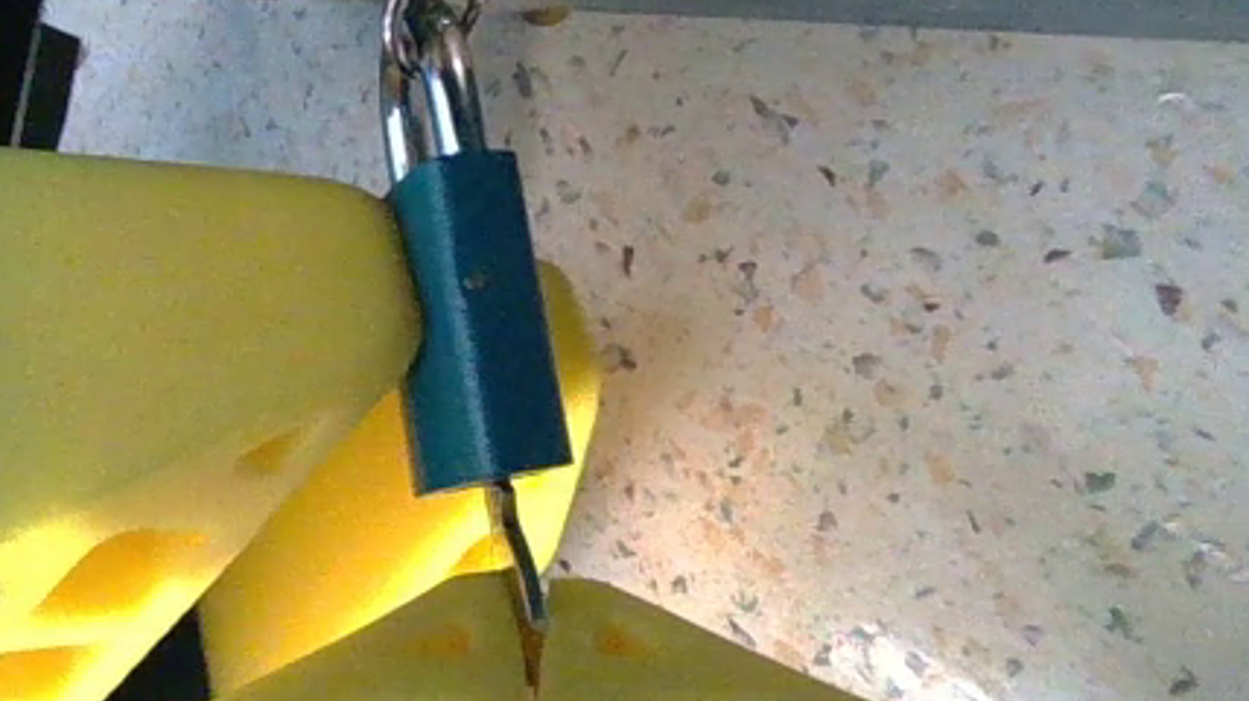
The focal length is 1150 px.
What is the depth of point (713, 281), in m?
0.126
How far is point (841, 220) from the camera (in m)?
0.114
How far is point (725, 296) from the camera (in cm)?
12.5
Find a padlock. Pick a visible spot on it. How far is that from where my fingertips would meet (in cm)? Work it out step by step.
Where the fingertips would meet: pixel (534, 644), depth ≈ 9.3 cm
Padlock: pixel (485, 381), depth ≈ 8.2 cm
Forward = object depth - fingertip depth = 8.2 - 9.3 = -1.1 cm
Right of the fingertips ≈ -0.4 cm
Down from the fingertips ≈ -2.3 cm
Total distance = sqrt(forward^2 + right^2 + down^2) = sqrt((-1.1)^2 + (-0.4)^2 + (-2.3)^2) = 2.6 cm
